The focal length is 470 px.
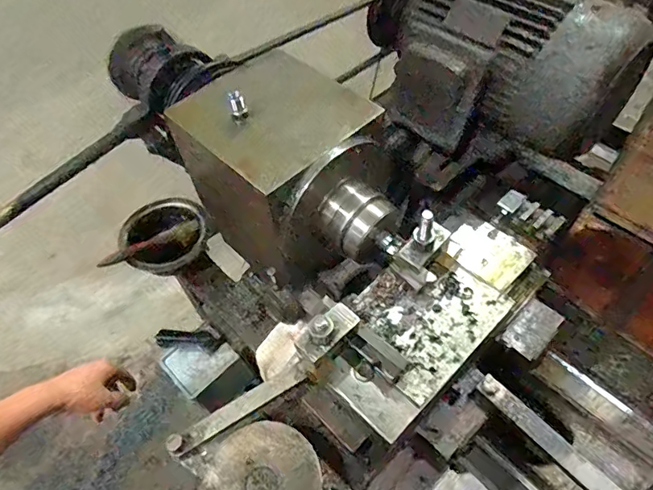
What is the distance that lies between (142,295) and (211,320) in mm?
1002

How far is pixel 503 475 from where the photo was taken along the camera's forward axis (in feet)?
1.38

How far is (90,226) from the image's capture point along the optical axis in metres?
1.74

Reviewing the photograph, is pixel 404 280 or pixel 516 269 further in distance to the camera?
pixel 516 269

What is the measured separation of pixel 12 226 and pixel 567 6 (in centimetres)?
171.9

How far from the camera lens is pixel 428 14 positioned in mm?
623

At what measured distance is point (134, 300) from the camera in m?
1.59

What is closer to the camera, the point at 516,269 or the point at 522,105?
the point at 516,269

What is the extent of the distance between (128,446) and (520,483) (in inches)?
46.44

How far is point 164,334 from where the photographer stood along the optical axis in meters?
0.70

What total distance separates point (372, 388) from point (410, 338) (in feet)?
0.19

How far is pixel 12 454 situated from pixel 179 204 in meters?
1.01

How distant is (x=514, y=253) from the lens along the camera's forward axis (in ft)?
1.69

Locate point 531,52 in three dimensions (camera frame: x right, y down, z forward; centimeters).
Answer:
(25.0, -23.4, 57.3)

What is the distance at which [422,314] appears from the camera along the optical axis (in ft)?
1.44

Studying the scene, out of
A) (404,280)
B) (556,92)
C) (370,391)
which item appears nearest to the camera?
(370,391)

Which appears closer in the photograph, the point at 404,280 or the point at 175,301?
the point at 404,280

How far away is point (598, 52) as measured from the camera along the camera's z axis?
54.5cm

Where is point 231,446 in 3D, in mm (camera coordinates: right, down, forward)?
(-83, 177, 411)

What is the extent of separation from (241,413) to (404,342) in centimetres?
15.9

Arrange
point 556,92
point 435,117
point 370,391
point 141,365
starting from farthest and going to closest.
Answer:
point 141,365
point 435,117
point 556,92
point 370,391

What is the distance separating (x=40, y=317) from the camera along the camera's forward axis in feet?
5.06

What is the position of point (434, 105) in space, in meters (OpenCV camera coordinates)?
(0.143, -0.185, 0.621)
